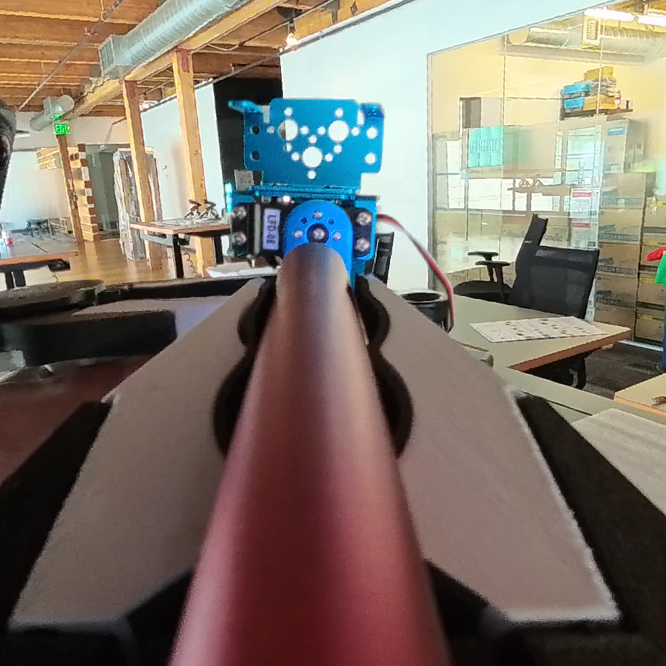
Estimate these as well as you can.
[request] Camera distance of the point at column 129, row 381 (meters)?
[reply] 0.098 meters.
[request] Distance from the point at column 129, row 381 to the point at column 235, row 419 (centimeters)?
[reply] 1.9 centimeters.
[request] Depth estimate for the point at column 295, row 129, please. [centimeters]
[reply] 24.2 centimeters.
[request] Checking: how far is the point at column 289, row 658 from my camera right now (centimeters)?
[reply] 4.7 centimeters.
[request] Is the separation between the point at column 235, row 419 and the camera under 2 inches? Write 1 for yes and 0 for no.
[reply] 0
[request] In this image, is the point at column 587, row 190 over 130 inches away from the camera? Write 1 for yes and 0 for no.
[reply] 1
